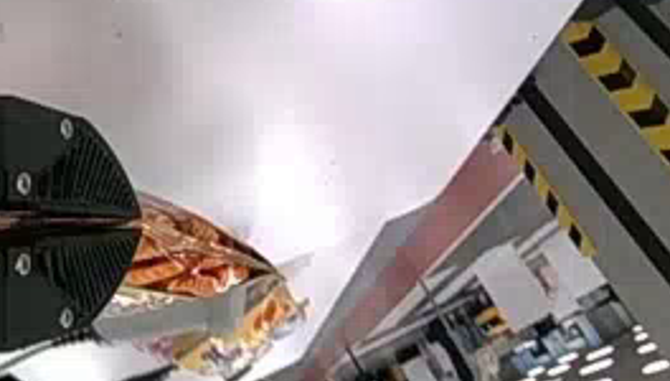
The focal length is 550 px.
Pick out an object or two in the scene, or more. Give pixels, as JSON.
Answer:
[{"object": "orange bag", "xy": [191, 262]}]

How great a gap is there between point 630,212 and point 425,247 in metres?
3.18

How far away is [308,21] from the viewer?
1.111 ft

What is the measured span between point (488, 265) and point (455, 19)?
664.3cm

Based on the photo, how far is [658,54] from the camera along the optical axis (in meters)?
2.32

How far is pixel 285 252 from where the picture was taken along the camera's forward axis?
26.54 inches

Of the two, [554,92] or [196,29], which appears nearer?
[196,29]

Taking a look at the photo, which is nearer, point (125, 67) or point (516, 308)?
point (125, 67)

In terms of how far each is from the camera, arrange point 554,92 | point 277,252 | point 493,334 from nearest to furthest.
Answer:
point 277,252, point 554,92, point 493,334

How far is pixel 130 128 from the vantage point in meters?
0.34

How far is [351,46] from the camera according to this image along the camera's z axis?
38.2 cm

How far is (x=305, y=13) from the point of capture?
0.33m

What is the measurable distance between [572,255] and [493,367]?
11.494 ft

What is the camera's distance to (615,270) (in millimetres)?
2489

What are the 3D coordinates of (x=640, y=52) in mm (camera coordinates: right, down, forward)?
(1232, -556, 2319)

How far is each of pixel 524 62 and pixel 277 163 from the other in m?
0.25

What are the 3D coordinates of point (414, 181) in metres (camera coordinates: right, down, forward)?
(0.095, -0.010, 0.673)

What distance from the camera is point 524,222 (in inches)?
231.16
